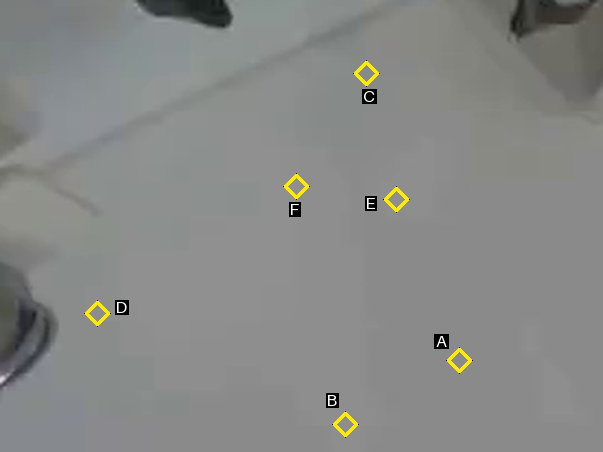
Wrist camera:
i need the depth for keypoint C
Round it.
73 cm
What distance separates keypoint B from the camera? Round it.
64 cm
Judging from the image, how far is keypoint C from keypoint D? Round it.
34 cm
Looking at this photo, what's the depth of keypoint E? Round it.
69 cm
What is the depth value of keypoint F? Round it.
70 cm
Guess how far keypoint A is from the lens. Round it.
65 cm
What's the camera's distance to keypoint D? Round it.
67 cm
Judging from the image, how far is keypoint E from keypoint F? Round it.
10 cm
